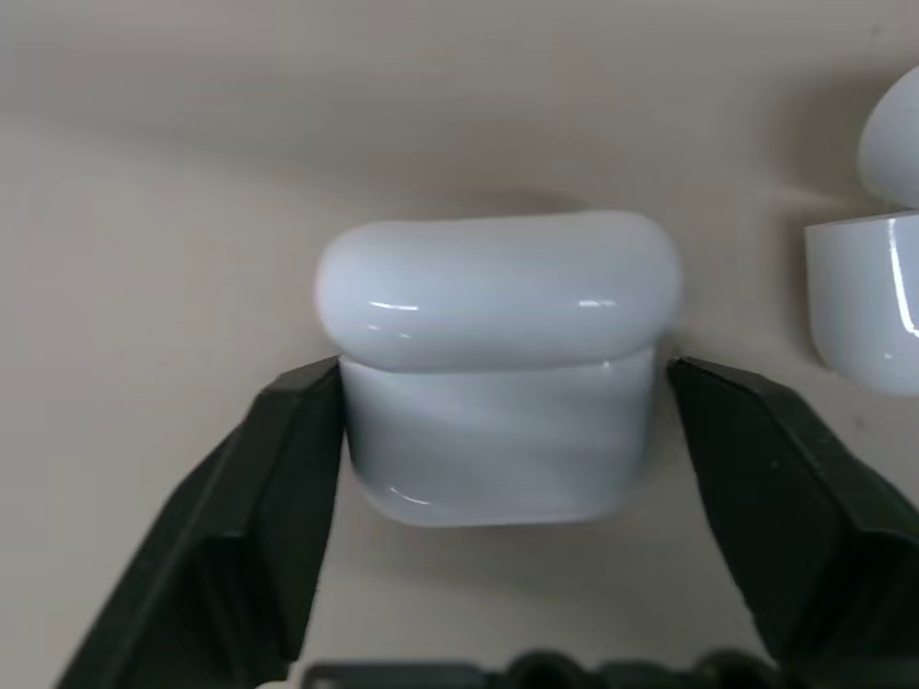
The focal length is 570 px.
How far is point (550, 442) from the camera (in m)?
0.085
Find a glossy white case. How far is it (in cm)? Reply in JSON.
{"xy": [496, 338], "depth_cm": 7.6}
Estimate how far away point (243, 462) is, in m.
0.066
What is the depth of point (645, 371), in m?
0.083
